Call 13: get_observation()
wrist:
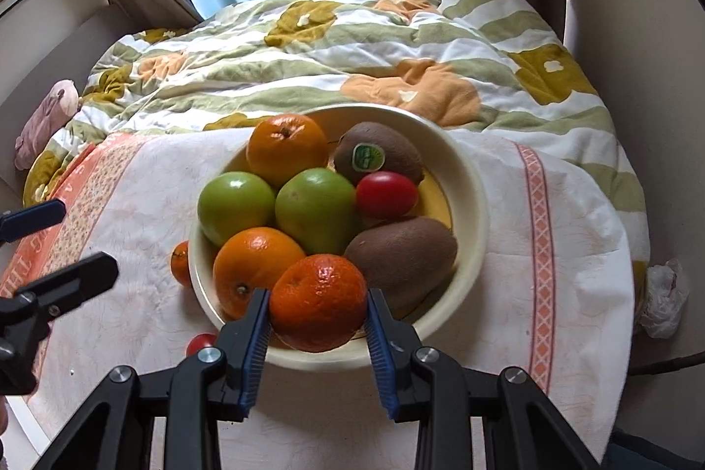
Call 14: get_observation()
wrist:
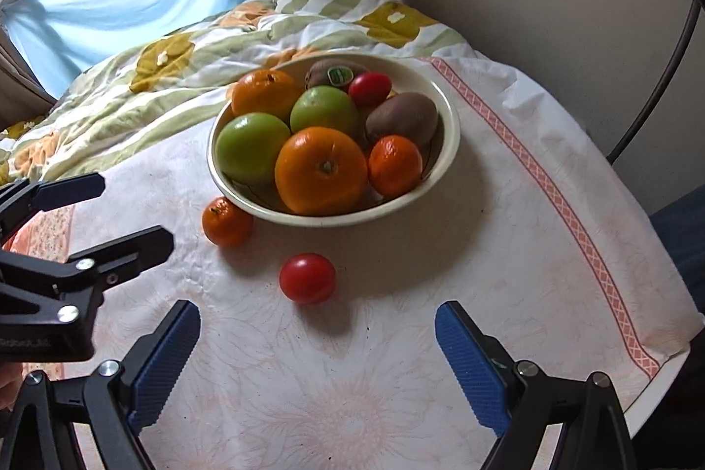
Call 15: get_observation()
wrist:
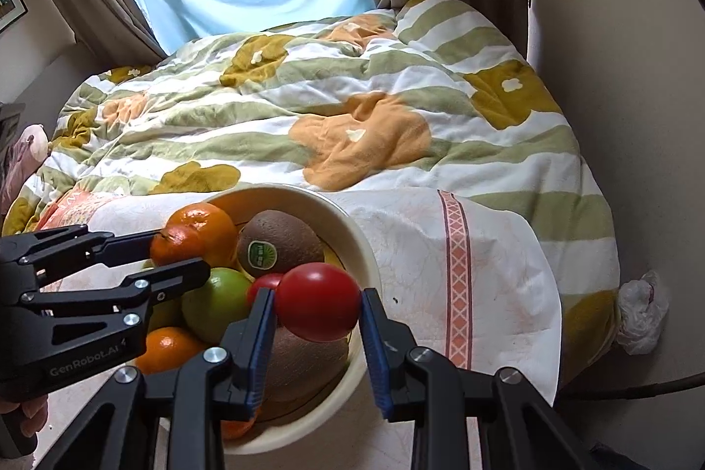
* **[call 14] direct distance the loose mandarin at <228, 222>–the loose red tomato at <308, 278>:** 2.7 inches.
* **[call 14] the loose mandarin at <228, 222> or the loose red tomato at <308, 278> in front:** The loose red tomato.
